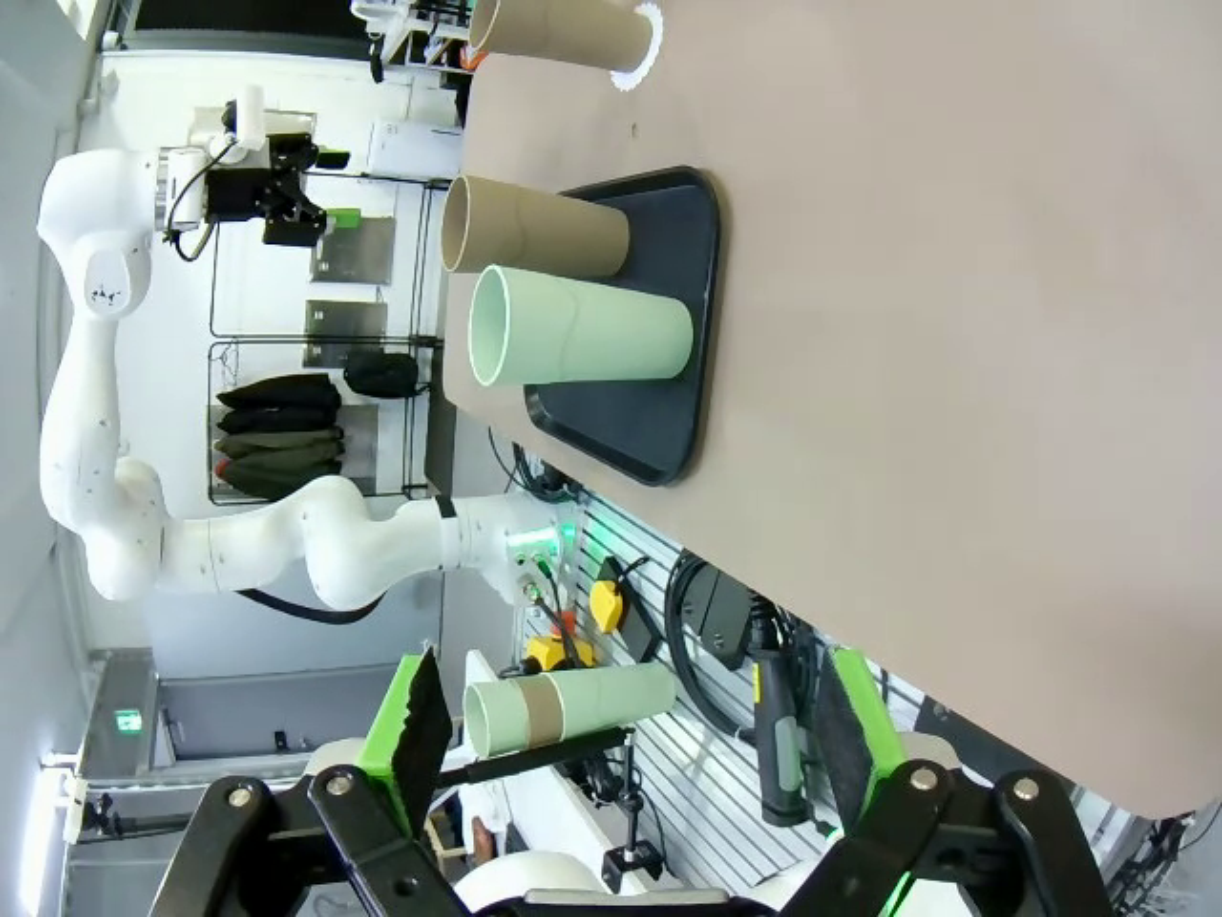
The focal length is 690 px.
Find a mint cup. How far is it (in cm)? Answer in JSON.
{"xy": [541, 329], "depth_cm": 45.8}
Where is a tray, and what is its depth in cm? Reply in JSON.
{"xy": [638, 428], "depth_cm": 60.9}
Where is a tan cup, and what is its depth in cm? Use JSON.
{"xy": [503, 224], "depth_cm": 54.4}
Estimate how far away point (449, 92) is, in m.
3.89
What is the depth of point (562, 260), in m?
0.60
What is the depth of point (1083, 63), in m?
0.24
